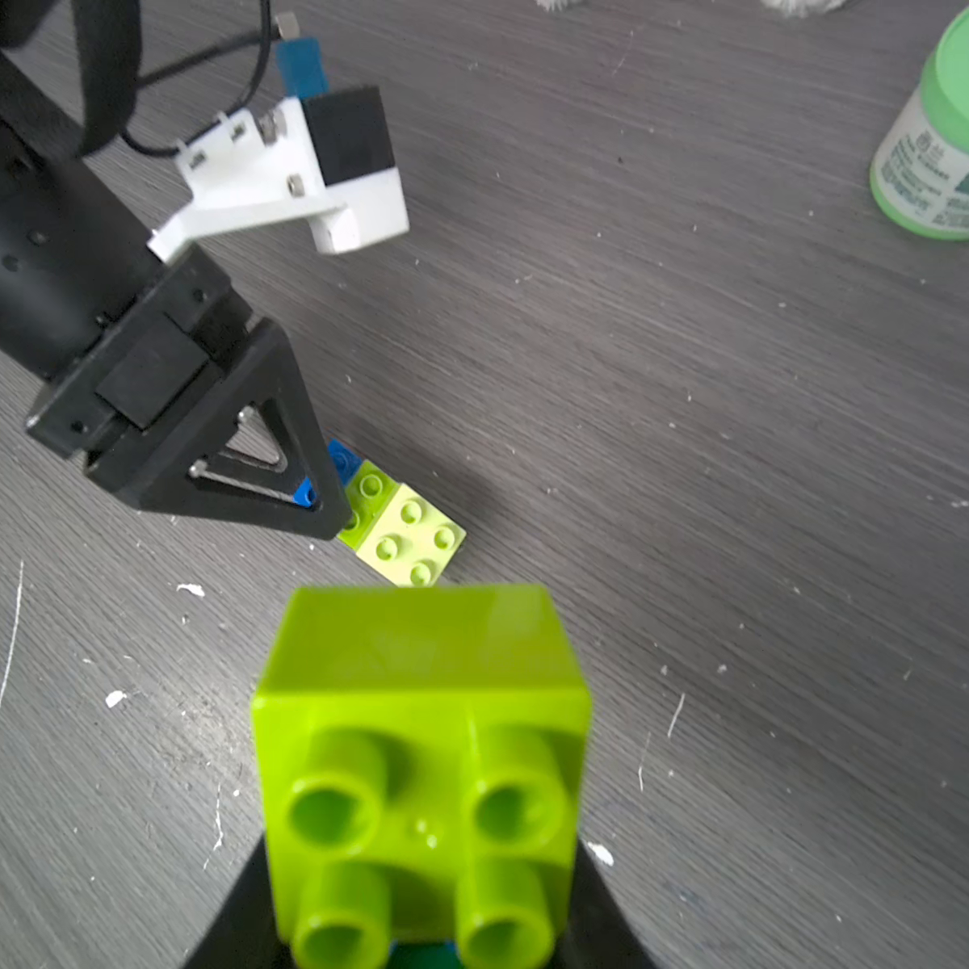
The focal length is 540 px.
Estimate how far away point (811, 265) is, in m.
0.244
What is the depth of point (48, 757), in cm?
26.9
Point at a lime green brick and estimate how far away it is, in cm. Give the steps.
Location: (422, 701)
Endpoints: (261, 777), (580, 777)
Size in the image = 580 - 261 = 319 px
Real size: about 3.5 cm
Distance = focal length * real size / size in the image = 540 * 3.5 / 319 = 5.9 cm
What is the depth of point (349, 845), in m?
0.056
